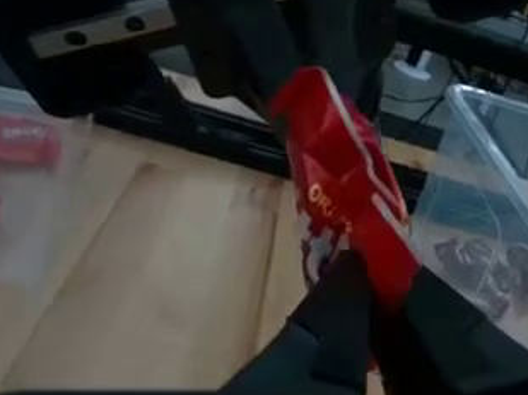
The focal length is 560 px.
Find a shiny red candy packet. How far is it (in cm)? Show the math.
Position in the image: (354, 216)
Endpoints: (297, 198), (394, 178)
Size in pixels = √((394 - 297)² + (198 - 178)²) = 99 px
Physical size ≈ 1.9 cm
Depth = focal length × physical size / size in pixels = 560 × 1.9 / 99 = 10.7 cm
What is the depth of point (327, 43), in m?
0.15
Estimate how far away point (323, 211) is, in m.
0.11
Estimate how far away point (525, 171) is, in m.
0.57
